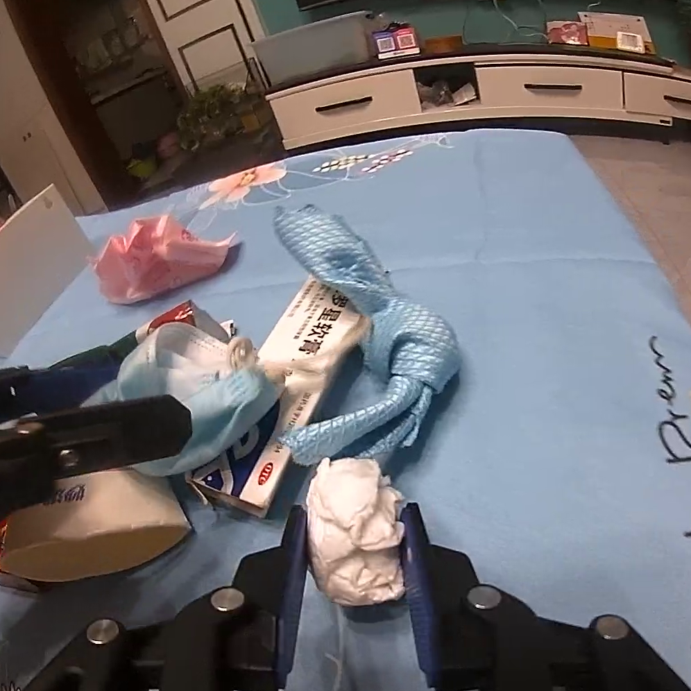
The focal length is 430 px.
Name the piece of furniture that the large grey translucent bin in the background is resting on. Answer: It is resting on the long, low white cabinet.
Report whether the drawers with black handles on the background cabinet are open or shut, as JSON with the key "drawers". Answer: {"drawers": "shut"}
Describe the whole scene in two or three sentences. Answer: A gripper holds a crumpled white wad above a table covered with a blue cloth. On the table are a knotted light blue piece of material, a crumpled pink wrapper, a face mask, a paper cup and some small boxes. Behind the table is a long, low white cabinet with drawers, standing against a green wall.
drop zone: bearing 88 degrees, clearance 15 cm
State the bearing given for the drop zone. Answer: The bearing given for the drop zone is 88 degrees.
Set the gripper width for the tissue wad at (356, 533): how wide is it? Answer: 1.0 in
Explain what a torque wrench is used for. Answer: A torque wrench is used to tighten a nut or bolt to a specific torque.
